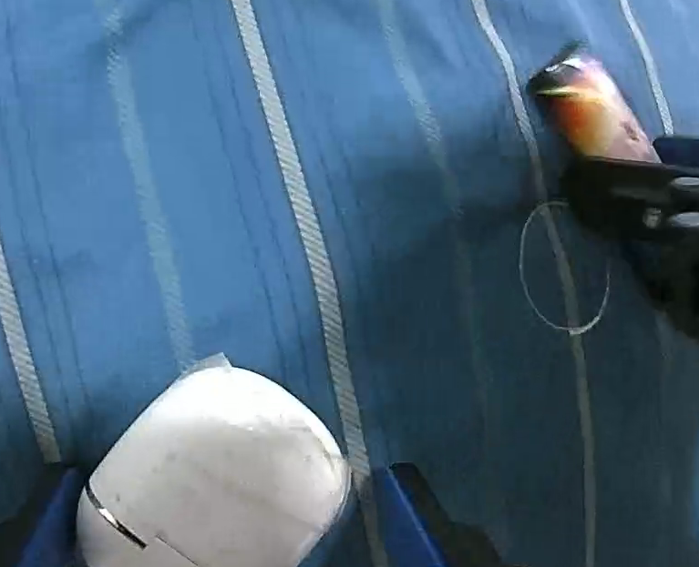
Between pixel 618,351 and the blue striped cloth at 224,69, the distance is twelve centimetres.
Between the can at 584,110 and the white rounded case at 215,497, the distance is twelve centimetres.
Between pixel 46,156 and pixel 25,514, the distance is seven centimetres.
